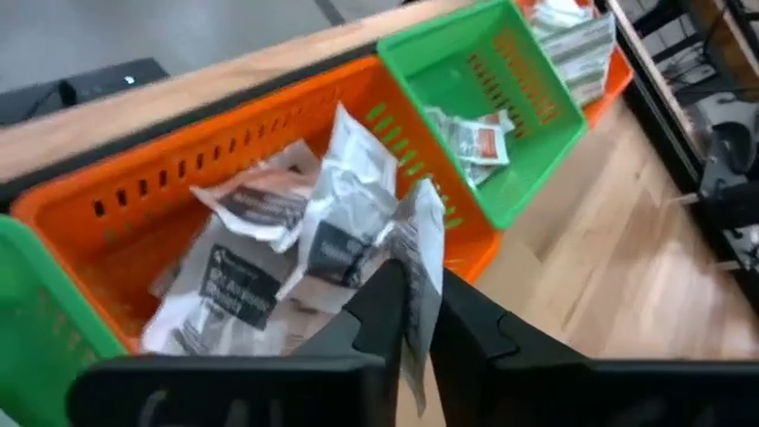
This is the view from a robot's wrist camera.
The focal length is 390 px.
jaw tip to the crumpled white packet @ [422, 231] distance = 2.2cm.
